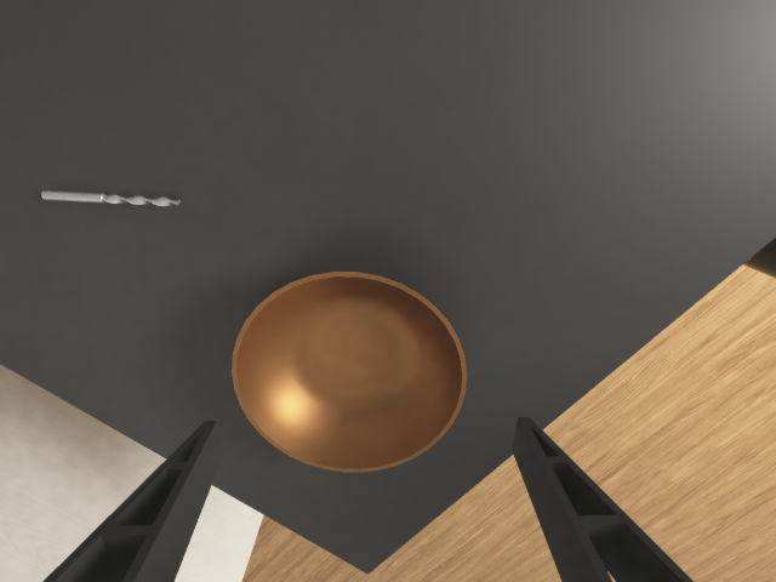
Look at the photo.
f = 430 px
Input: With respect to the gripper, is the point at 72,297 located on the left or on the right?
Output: Left
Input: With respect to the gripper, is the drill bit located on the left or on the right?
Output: Left
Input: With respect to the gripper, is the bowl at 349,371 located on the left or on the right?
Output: Left
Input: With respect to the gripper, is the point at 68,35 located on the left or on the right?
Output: Left
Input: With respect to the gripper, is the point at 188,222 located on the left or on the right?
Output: Left
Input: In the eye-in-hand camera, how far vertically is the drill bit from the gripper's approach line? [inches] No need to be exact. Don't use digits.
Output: Up two inches
